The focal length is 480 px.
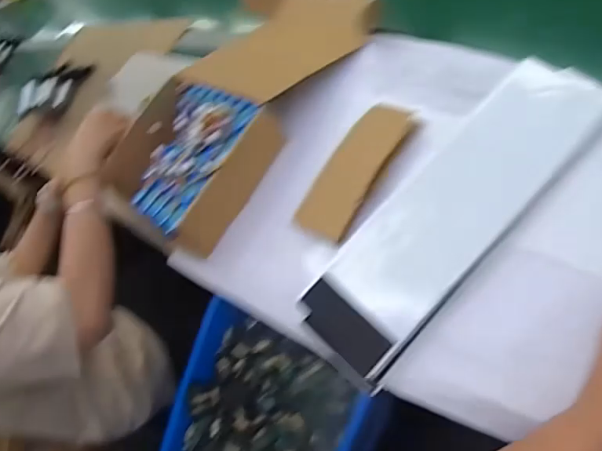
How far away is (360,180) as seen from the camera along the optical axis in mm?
487

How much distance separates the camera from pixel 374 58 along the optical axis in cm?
58.3

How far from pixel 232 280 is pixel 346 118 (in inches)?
8.88

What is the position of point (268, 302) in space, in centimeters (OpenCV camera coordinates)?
(-3.4, 7.7, 49.4)

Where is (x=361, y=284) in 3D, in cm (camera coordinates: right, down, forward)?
(5.5, 5.4, 43.6)

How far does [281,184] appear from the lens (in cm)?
55.1

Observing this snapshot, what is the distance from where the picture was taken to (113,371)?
0.737 metres

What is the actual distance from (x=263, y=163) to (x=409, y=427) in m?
0.435

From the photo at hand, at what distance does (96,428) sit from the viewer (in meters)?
0.747

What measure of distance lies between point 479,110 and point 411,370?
0.893ft

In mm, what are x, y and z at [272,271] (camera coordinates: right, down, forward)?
(-30, 47, 507)

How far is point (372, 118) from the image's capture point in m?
0.517

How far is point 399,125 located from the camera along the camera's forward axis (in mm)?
499

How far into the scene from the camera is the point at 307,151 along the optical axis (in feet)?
1.824

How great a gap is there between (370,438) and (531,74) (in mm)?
468

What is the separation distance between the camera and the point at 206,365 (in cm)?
66.5
